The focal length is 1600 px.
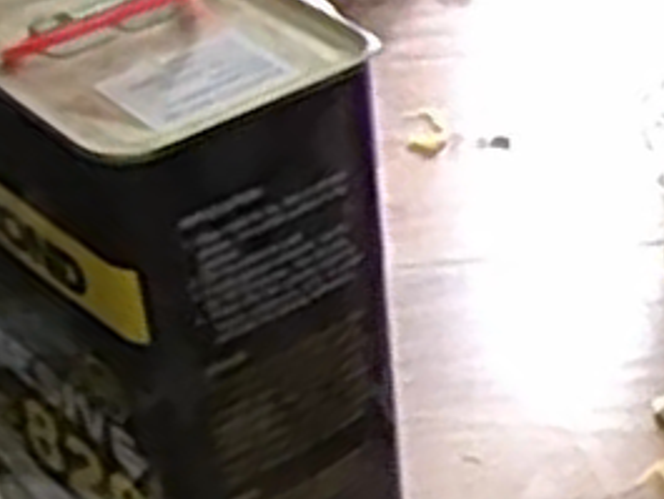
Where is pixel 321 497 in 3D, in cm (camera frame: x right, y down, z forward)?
(-0.3, 7.6, 49.5)

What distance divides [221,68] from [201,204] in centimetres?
4.5

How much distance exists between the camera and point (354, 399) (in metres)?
0.48

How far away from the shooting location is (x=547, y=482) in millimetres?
638

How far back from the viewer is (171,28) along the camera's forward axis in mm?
459

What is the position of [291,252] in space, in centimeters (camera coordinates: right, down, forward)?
(-1.1, 0.1, 44.3)

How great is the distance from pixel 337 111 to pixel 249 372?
78 mm

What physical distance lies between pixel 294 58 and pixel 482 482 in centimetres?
25.8

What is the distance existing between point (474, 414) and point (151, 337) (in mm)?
276

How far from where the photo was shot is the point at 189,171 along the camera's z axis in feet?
1.35

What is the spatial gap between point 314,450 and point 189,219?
0.328 feet

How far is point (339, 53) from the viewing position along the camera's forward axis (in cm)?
43.9

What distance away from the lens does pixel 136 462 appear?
475mm

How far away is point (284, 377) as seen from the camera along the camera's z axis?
18.21 inches

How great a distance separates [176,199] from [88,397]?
95mm

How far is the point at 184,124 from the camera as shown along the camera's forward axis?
416 millimetres

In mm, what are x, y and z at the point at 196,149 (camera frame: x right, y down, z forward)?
(-33, -25, 411)

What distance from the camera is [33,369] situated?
508mm
